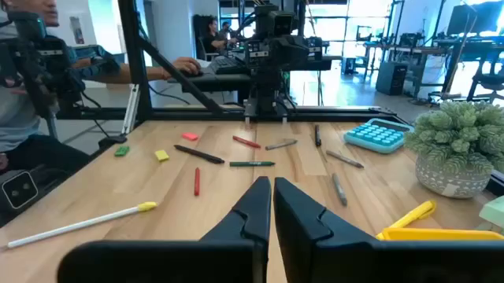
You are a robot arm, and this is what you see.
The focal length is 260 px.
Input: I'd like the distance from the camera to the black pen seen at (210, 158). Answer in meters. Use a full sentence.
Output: The distance between the lens and the black pen seen at (210, 158) is 0.514 m.
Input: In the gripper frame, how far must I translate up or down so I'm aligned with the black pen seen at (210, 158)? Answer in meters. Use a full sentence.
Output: In the end effector's frame, the vertical correction needed to align with the black pen seen at (210, 158) is 0.153 m down.
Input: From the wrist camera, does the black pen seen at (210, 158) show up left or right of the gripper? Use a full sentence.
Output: The lateral correction needed for the black pen seen at (210, 158) is to the left.
